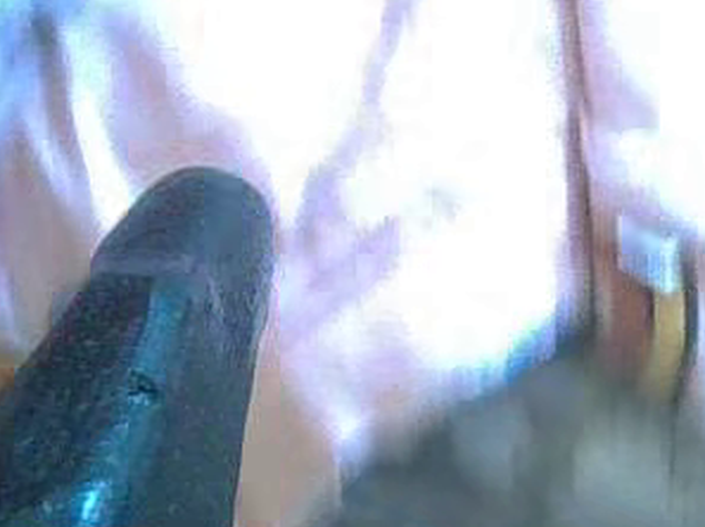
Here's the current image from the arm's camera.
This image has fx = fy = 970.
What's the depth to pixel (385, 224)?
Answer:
31.4 cm
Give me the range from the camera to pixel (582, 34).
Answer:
33.4 cm
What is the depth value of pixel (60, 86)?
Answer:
38.8 cm
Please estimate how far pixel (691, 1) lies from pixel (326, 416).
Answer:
19.0 cm
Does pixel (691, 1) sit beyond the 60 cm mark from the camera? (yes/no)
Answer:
No
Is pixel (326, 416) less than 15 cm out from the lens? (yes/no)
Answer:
No
